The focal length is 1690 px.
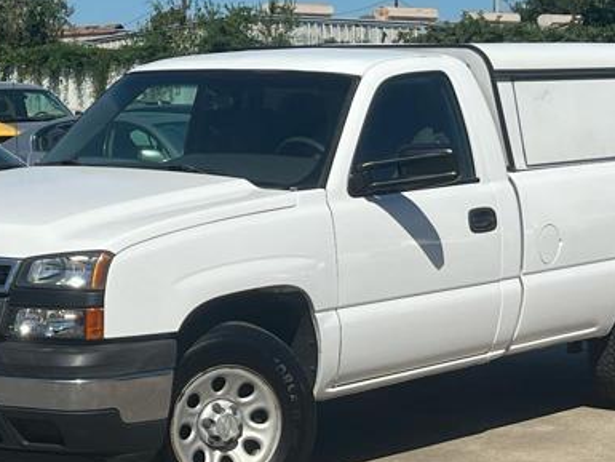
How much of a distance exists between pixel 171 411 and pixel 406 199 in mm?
1645

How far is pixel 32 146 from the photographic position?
19.6 metres

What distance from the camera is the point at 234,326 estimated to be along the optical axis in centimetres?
704

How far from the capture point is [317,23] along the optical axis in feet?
139

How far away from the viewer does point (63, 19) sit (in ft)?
157

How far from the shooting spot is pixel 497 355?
333 inches

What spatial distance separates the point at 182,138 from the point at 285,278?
124 cm

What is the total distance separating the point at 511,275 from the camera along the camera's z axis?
8.38 meters

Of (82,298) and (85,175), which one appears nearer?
(82,298)

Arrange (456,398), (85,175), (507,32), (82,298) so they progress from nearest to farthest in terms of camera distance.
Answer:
(82,298)
(85,175)
(456,398)
(507,32)

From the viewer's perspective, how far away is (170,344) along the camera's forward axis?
6.68 m

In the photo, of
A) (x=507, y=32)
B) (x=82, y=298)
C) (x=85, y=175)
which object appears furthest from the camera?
(x=507, y=32)

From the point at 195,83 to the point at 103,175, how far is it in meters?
0.84

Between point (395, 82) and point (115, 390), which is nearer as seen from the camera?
point (115, 390)

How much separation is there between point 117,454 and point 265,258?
42.6 inches

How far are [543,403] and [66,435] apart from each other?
13.0ft

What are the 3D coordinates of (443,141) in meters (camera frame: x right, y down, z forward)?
(0.66, -0.44, 8.26)

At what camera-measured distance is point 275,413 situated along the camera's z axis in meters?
7.14

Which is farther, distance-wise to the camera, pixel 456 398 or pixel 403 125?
pixel 456 398

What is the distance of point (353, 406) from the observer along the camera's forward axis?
9452mm

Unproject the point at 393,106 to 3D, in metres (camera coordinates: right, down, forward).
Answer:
(0.41, -0.59, 8.06)

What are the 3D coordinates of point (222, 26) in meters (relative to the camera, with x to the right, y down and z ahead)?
(-1.97, -4.76, 39.23)

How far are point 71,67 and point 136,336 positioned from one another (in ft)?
109
